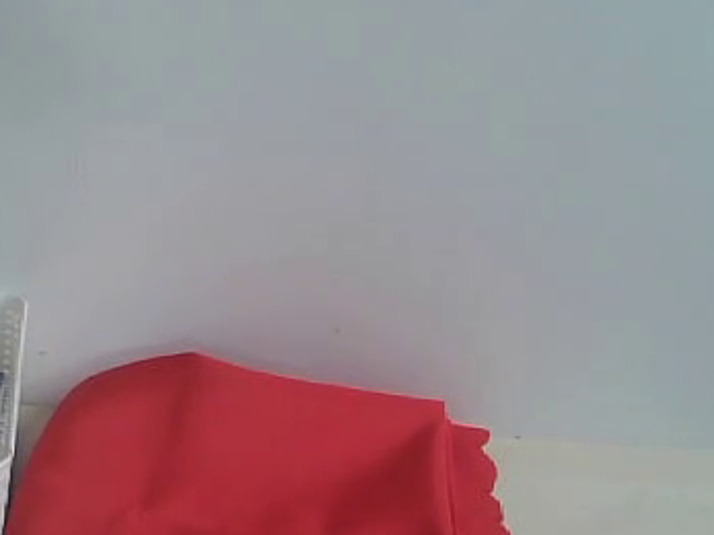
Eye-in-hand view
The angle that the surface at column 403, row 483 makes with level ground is 22 degrees.
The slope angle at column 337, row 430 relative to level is 26 degrees.
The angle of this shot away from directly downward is 67 degrees.
